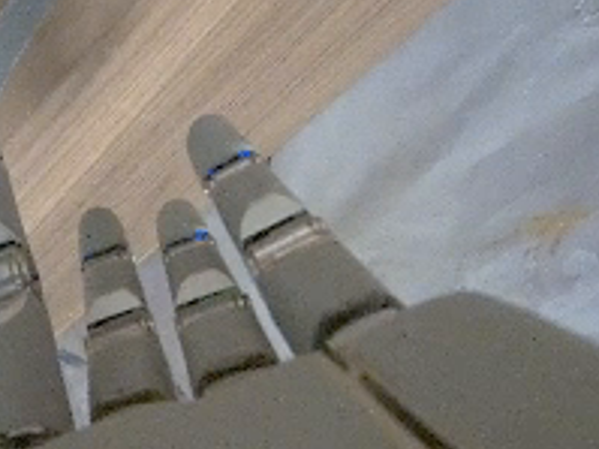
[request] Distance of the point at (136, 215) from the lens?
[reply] 16.7 inches
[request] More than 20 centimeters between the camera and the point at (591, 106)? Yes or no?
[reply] Yes
